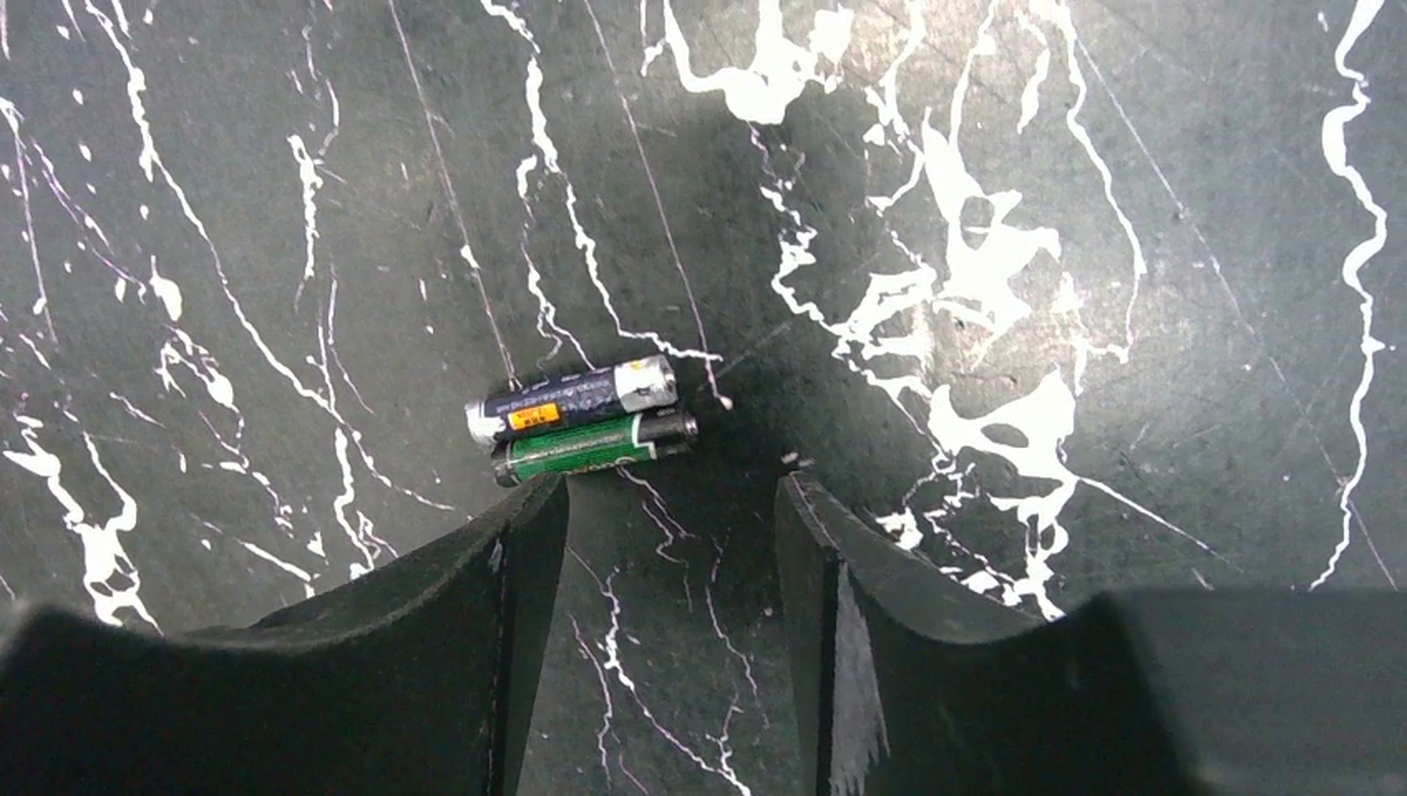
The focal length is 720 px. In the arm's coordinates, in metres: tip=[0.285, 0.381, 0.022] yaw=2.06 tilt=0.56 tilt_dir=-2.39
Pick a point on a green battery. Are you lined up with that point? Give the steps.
Green battery: at (652, 435)
Where the gripper would land: (672, 478)
Gap right in the picture ≈ -0.002 m
Gap up in the picture ≈ 0.013 m
Picture right, in the arm's axes = (cos(yaw), sin(yaw)) = (cos(2.06), sin(2.06)) = (-0.470, 0.883)
Picture up, in the arm's axes = (-sin(yaw), cos(yaw)) = (-0.883, -0.470)
Move = gap right · picture right + gap up · picture up = -0.002 · (-0.470, 0.883) + 0.013 · (-0.883, -0.470) = (-0.011, -0.008) m
Goal = tip + move = (0.285, 0.381) + (-0.011, -0.008) = (0.274, 0.373) m
Distance to move = √((-0.011)² + (-0.008)²) = 0.014 m
Lined up (within 0.02 m)? 0.014 < 0.02, so yes
